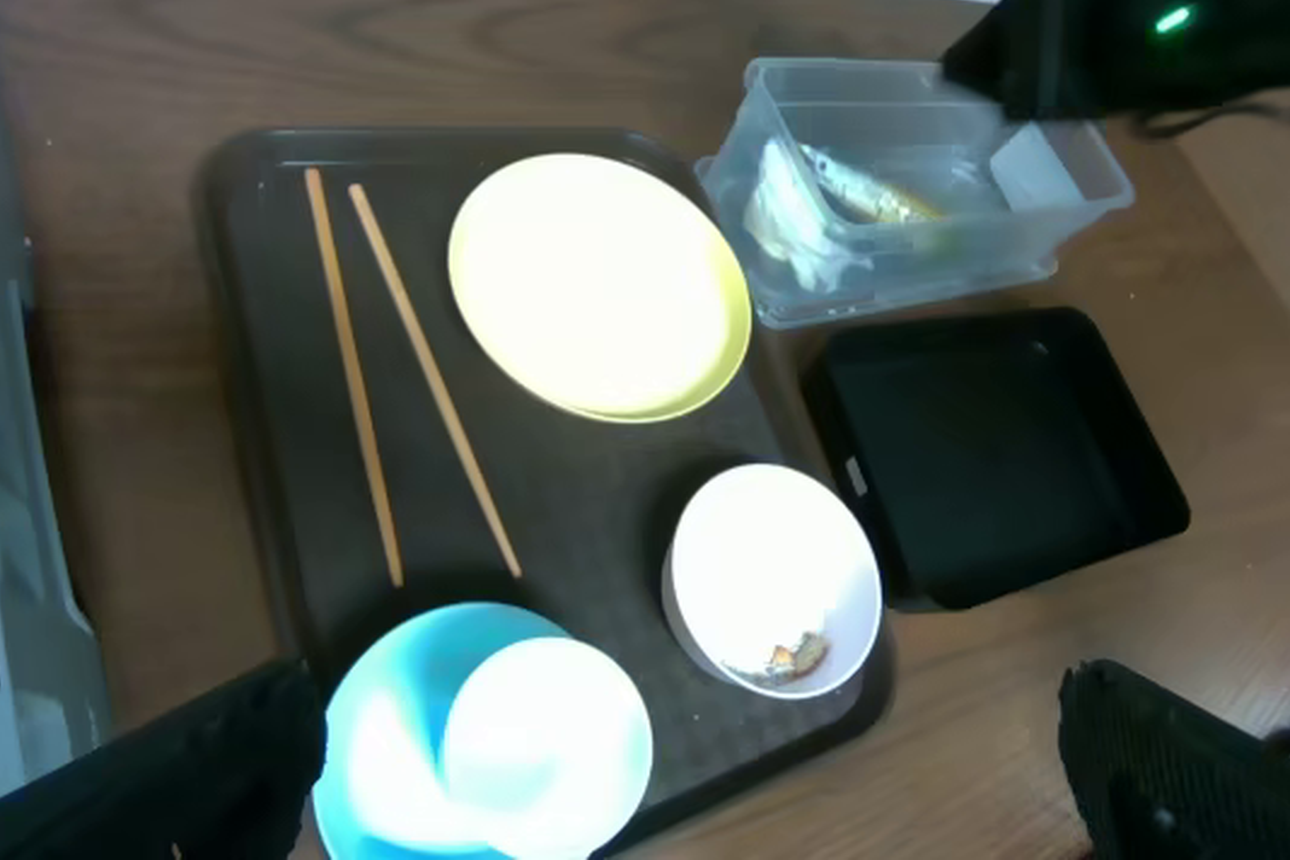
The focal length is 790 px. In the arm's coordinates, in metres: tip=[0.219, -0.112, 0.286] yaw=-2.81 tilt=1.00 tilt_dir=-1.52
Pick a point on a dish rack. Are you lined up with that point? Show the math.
Dish rack: pixel (8, 689)
Going straight down, the gripper lands at: (434, 787)
Offset right in the image ≈ -0.123 m
Offset up in the image ≈ 0.019 m
Image right, in the arm's axes = (cos(yaw), sin(yaw)) = (cos(-2.81), sin(-2.81)) = (-0.946, -0.326)
Image up, in the arm's axes = (-sin(yaw), cos(yaw)) = (0.326, -0.946)
Move = offset right × image right + offset up × image up = -0.123 × (-0.946, -0.326) + 0.019 × (0.326, -0.946) = (0.123, 0.022) m
Goal = tip + move = (0.219, -0.112) + (0.123, 0.022) = (0.342, -0.090) m
Distance to move = √(0.123² + 0.022²) = 0.125 m
Lined up (within 0.02 m)? 0.125 ≥ 0.02, so no
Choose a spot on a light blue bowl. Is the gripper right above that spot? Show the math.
Light blue bowl: pixel (387, 820)
Going straight down, the gripper lands at: (434, 787)
Offset right in the image ≈ -0.008 m
Offset up in the image ≈ -0.010 m
Image right, in the arm's axes = (cos(yaw), sin(yaw)) = (cos(-2.81), sin(-2.81)) = (-0.946, -0.326)
Image up, in the arm's axes = (-sin(yaw), cos(yaw)) = (0.326, -0.946)
Move = offset right × image right + offset up × image up = -0.008 × (-0.946, -0.326) + (-0.010) × (0.326, -0.946) = (0.004, 0.012) m
Goal = tip + move = (0.219, -0.112) + (0.004, 0.012) = (0.223, -0.100) m
Distance to move = √(0.004² + 0.012²) = 0.013 m
Lined up (within 0.02 m)? 0.013 < 0.02, so yes
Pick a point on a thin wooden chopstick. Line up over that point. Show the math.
Thin wooden chopstick: pixel (356, 192)
Going straight down, the gripper lands at: (434, 787)
Offset right in the image ≈ -0.082 m
Offset up in the image ≈ 0.305 m
Image right, in the arm's axes = (cos(yaw), sin(yaw)) = (cos(-2.81), sin(-2.81)) = (-0.946, -0.326)
Image up, in the arm's axes = (-sin(yaw), cos(yaw)) = (0.326, -0.946)
Move = offset right × image right + offset up × image up = -0.082 × (-0.946, -0.326) + 0.305 × (0.326, -0.946) = (0.177, -0.262) m
Goal = tip + move = (0.219, -0.112) + (0.177, -0.262) = (0.396, -0.374) m
Distance to move = √(0.177² + (-0.262)²) = 0.316 m
Already lined up (within 0.02 m)? 0.316 ≥ 0.02, so no
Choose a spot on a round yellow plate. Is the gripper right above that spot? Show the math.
Round yellow plate: pixel (597, 281)
Going straight down, the gripper lands at: (434, 787)
Offset right in the image ≈ 0.061 m
Offset up in the image ≈ 0.286 m
Image right, in the arm's axes = (cos(yaw), sin(yaw)) = (cos(-2.81), sin(-2.81)) = (-0.946, -0.326)
Image up, in the arm's axes = (-sin(yaw), cos(yaw)) = (0.326, -0.946)
Move = offset right × image right + offset up × image up = 0.061 × (-0.946, -0.326) + 0.286 × (0.326, -0.946) = (0.036, -0.290) m
Goal = tip + move = (0.219, -0.112) + (0.036, -0.290) = (0.255, -0.402) m
Distance to move = √(0.036² + (-0.290)²) = 0.292 m
Lined up (within 0.02 m)? 0.292 ≥ 0.02, so no
